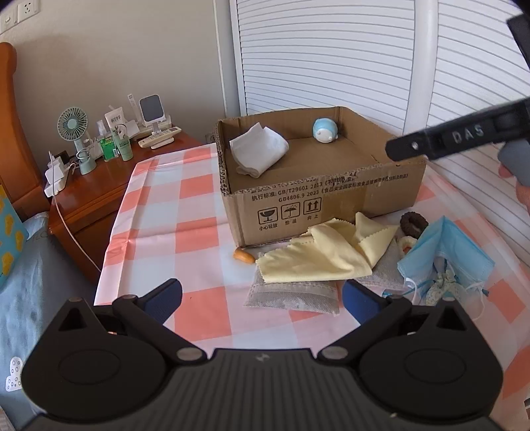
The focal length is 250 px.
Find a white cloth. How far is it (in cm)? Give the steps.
Pixel: (258, 149)
Edges: (242, 134), (270, 166)
Size in pixels = √((270 - 242)² + (166 - 134)²) = 43 px
Real size ≈ 6.5 cm
Depth = focal length · real size / size in pixels = 250 · 6.5 / 43 = 37.8 cm
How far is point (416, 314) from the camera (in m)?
0.078
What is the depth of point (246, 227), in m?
0.258
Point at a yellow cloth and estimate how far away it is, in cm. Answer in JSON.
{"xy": [335, 249], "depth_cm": 23.6}
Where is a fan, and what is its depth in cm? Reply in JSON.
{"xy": [72, 123], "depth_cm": 52.4}
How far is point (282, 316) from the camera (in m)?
0.219
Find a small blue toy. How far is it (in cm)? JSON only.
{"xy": [324, 127], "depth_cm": 41.4}
